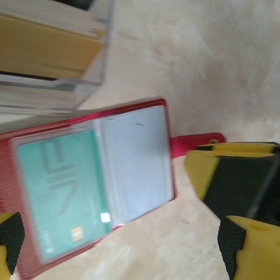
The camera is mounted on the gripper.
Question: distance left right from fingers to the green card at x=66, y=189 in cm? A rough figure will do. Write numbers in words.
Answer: left by four centimetres

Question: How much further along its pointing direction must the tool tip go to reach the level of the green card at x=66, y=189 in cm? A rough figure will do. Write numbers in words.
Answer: six centimetres

